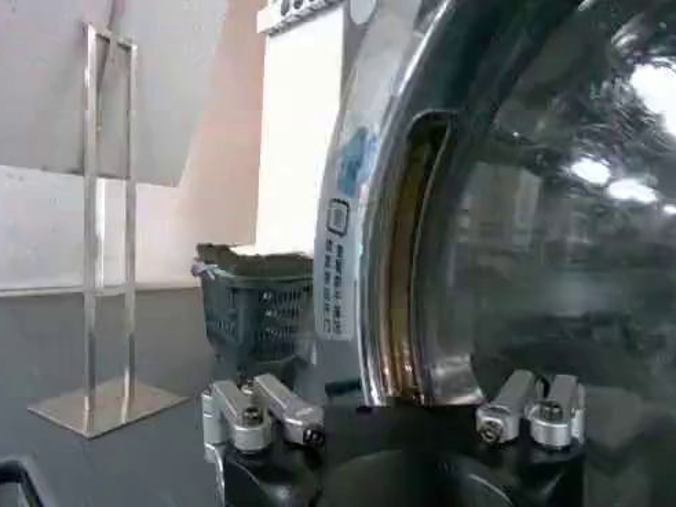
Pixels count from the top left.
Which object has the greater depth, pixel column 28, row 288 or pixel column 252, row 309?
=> pixel column 28, row 288
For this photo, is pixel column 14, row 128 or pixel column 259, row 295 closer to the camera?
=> pixel column 14, row 128
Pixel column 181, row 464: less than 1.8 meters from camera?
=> yes
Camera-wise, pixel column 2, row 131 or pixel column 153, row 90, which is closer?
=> pixel column 2, row 131
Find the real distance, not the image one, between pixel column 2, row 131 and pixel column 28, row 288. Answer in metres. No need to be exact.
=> 2.0 meters
